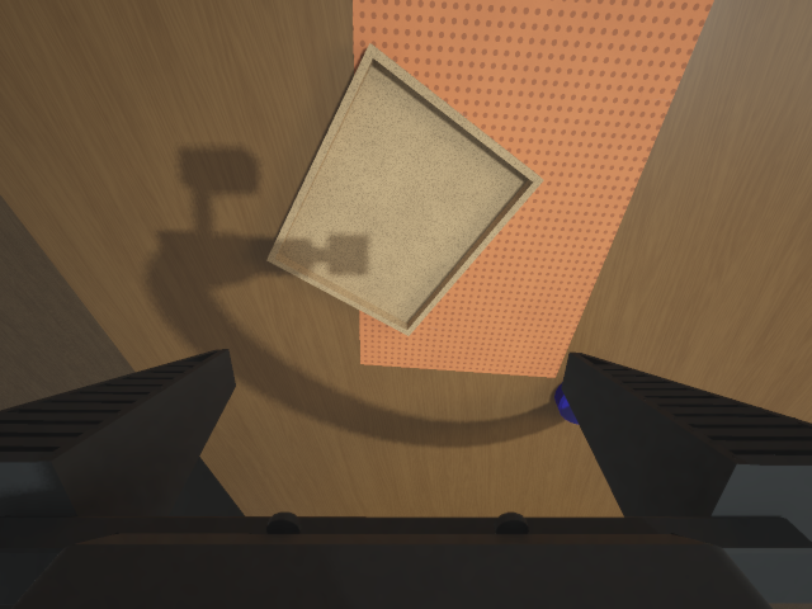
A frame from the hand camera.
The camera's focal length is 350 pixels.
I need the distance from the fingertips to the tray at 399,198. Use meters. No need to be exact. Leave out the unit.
0.25

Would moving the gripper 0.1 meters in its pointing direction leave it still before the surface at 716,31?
yes

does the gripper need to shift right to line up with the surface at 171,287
no

